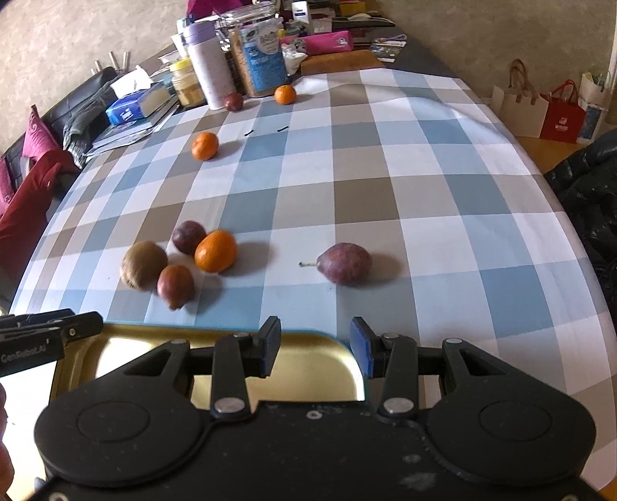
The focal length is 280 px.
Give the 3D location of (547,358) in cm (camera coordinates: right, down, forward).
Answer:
(18.7, 8.5, 16.5)

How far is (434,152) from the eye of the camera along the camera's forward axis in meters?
0.320

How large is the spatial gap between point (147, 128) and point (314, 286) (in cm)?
56.9

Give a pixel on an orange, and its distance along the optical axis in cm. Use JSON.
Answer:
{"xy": [215, 251], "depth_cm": 24.1}

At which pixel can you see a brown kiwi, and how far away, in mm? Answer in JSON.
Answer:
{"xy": [144, 264], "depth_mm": 237}

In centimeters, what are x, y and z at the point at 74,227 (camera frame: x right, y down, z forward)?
(-42.4, -4.4, 37.2)

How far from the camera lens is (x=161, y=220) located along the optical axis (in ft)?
1.074

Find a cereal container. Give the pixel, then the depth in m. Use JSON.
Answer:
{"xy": [262, 58], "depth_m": 0.422}

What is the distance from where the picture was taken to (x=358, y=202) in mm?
289

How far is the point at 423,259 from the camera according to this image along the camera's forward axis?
0.782 ft

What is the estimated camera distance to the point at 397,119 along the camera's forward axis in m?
0.374

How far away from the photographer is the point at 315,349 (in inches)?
7.93

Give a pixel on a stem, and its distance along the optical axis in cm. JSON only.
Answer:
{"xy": [308, 264], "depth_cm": 25.5}

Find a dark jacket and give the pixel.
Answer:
(586,193)

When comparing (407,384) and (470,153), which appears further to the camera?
(470,153)

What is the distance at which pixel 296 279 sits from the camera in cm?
24.7

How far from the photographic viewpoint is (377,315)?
21.7cm

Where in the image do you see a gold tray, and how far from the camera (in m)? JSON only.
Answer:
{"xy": [135, 340], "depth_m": 0.223}

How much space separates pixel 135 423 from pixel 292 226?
0.250 metres

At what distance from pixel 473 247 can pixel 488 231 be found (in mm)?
29

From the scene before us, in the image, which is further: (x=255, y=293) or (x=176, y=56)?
(x=176, y=56)

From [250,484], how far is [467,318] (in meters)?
0.212

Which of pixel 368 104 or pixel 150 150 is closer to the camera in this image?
pixel 368 104
